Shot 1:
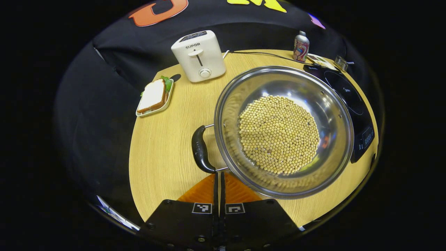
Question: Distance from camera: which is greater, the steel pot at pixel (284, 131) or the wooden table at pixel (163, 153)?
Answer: the wooden table

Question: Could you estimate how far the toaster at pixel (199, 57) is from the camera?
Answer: 0.225 m

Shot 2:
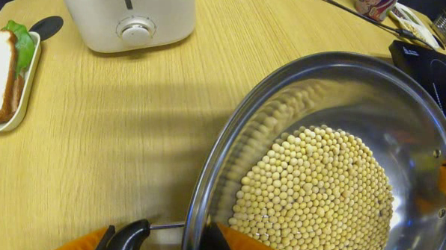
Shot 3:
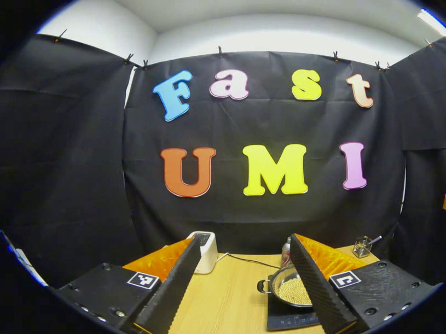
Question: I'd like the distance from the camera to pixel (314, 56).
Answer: 0.828 m

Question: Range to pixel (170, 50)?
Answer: 1.073 m

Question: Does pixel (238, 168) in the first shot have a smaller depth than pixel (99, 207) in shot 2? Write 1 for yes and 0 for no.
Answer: 1

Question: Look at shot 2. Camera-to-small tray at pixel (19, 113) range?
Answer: 0.166 m

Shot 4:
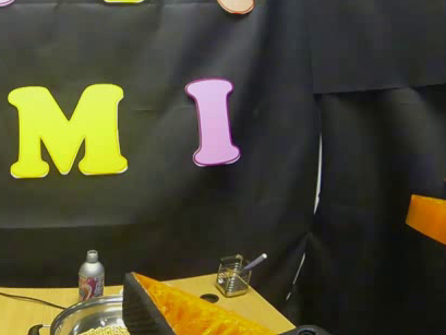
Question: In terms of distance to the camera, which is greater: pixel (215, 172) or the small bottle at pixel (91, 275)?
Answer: pixel (215, 172)

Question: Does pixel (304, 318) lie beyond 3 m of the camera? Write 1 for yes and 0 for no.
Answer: 0

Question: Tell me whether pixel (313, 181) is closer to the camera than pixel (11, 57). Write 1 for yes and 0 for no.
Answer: 0

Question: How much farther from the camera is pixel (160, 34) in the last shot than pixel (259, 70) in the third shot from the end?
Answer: 0.751 m

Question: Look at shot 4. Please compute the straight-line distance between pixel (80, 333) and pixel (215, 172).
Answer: 0.660 m

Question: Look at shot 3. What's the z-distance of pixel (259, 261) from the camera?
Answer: 0.701 m

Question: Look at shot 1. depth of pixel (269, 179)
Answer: 0.149 m

